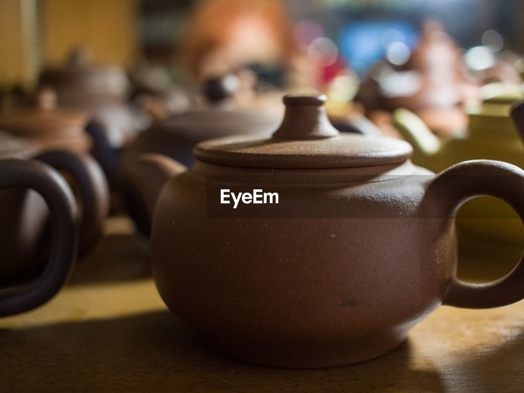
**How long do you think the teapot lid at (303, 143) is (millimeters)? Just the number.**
71

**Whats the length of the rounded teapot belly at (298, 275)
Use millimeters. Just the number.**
92

